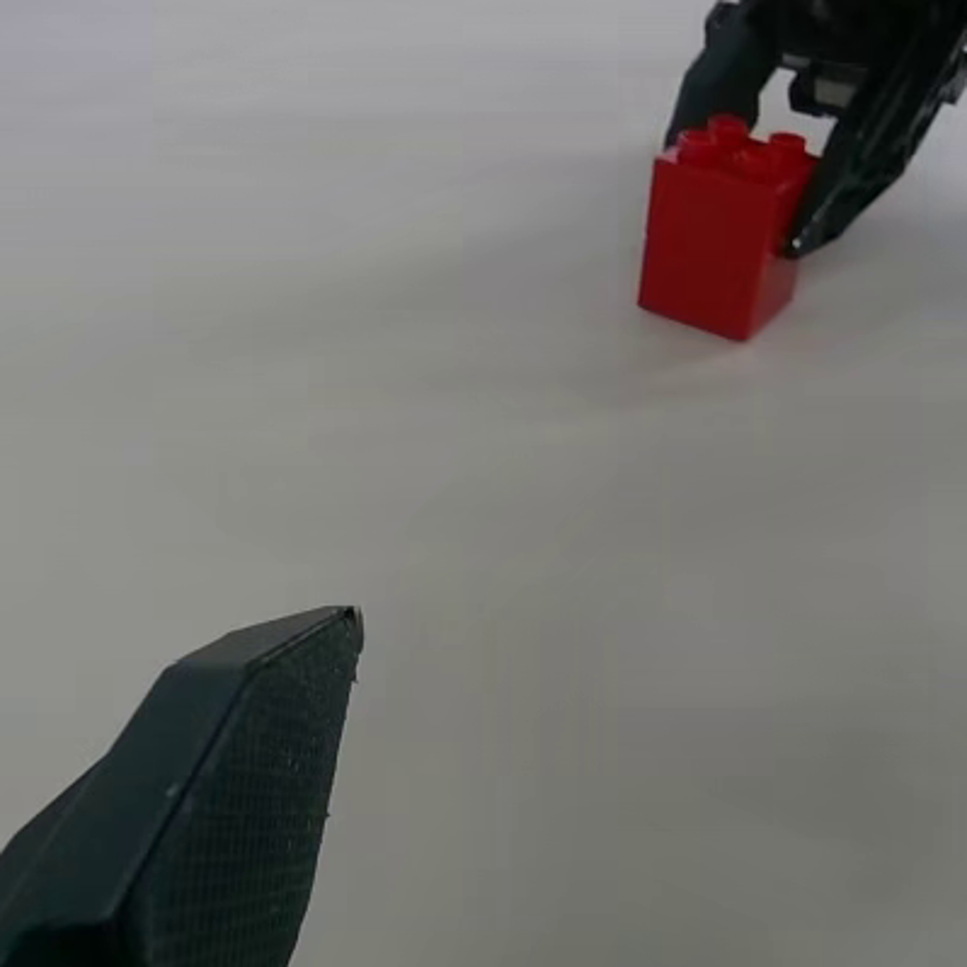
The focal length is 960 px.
Does the red cube measure less than 5 cm from side to side?

yes

Depth reading at the red cube? In centimeters, please. Digits only.

24.1

Please, the length of the red cube? In centimeters, please. Digits only.

5.3

